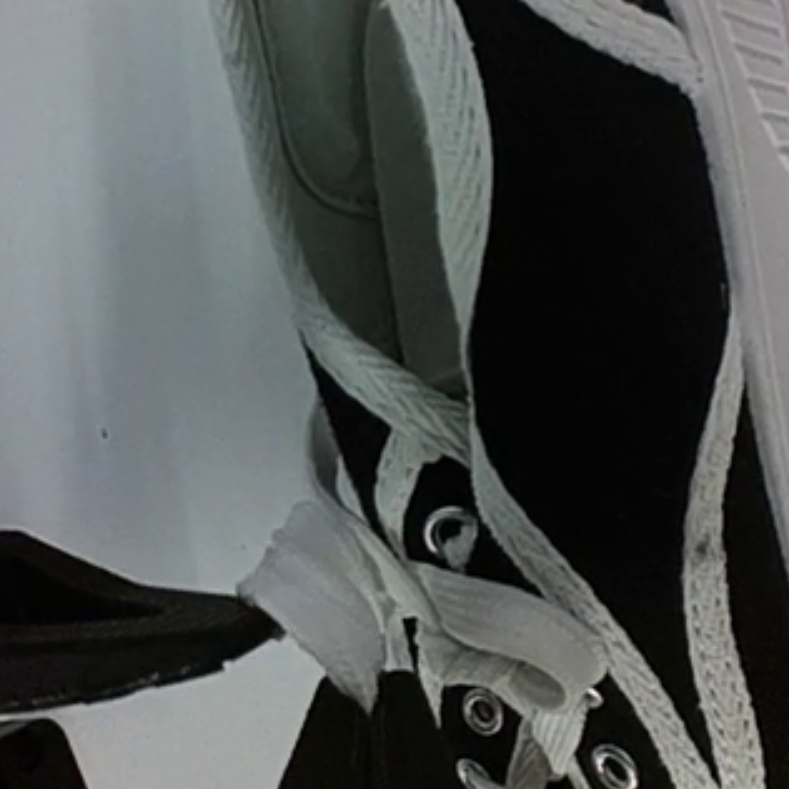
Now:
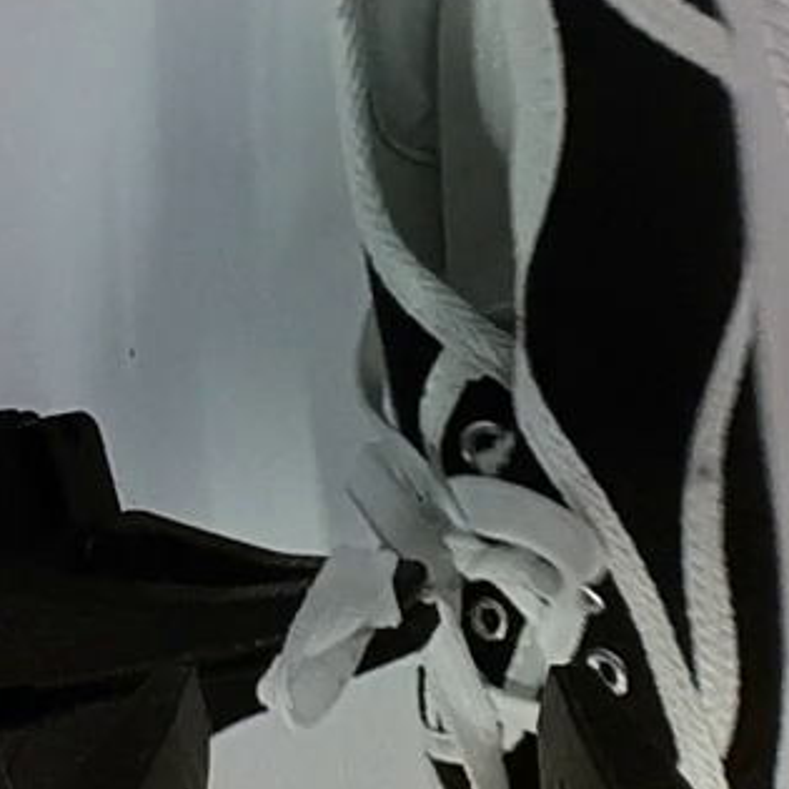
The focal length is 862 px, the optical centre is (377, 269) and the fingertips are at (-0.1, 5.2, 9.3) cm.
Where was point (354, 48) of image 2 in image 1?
[257, 98]
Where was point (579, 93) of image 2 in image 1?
[507, 121]
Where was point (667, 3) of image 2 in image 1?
[605, 5]
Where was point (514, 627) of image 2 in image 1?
[511, 722]
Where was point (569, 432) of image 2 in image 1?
[538, 520]
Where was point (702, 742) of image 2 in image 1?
out of view
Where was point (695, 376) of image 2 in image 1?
[683, 438]
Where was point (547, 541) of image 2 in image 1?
[525, 643]
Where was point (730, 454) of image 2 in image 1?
[728, 526]
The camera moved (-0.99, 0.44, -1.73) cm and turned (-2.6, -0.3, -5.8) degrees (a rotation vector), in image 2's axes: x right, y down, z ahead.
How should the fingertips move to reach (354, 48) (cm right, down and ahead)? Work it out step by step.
Same point in image 1: (257, 98)
Lens distortion: small
Without the rotation = (257, 98) rotated by (2.6, 0.3, 5.8) degrees = (280, 46)
Parallax in x = 280 - 354 = -74 px
Pixels from centre = 280 - 377 = -97 px
Depth = (focal length * move right - pixels from centre * move ahead) / parallax = (862 * (-0.99) - (-97) * (-1.73)) / (-74) = (-853.38 - 167.81) / (-74) = -1021.19 / (-74) = 13.8 cm
Right of the camera = (x - centre x) * depth / focal length = (354 - 377) * 13.8 / 862 = -0.4 cm
Down from the camera = (y - centre y) * depth / focal length = (48 - 269) * 13.8 / 862 = -3.5 cm
From the fingertips = (right, down, depth) - fingertips = (-0.4, -3.5, 13.8) - (-0.1, 5.2, 9.3) = (-0.3, -8.7, 4.5) cm
Would the fingertips close on that exact spot? no
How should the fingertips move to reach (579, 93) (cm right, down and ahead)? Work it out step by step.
Same point in image 1: (507, 121)
Lens distortion: too large to triangulate
Depth by eye: about 11.2 cm
Right of the camera = (x - centre x) * depth / focal length = (579 - 377) * 11.2 / 862 = 2.6 cm
Down from the camera = (y - centre y) * depth / focal length = (93 - 269) * 11.2 / 862 = -2.3 cm
From the fingertips = (right, down, depth) - fingertips = (2.6, -2.3, 11.2) - (-0.1, 5.2, 9.3) = (2.7, -7.5, 1.9) cm
Would the fingertips close on that exact spot? no
